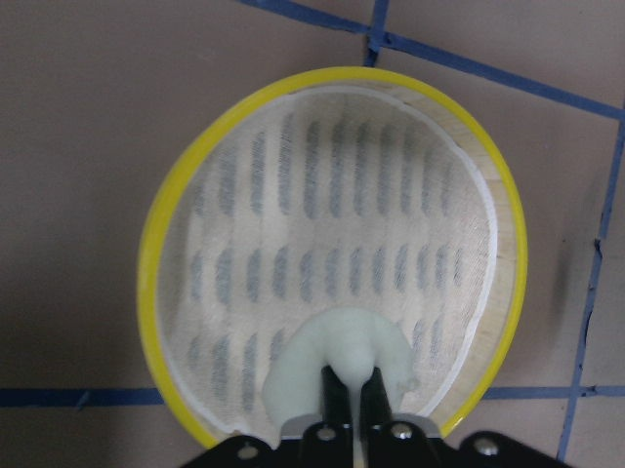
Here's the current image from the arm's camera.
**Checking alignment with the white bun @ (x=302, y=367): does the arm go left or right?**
left

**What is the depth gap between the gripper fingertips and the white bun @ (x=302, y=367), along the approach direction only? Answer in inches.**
0.8 inches

